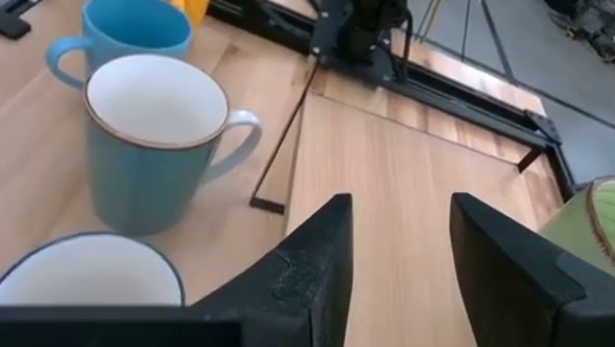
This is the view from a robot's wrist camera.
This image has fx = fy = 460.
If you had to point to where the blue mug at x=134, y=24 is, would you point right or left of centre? left
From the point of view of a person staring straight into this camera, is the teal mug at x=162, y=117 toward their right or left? right
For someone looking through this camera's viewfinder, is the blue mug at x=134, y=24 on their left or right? left
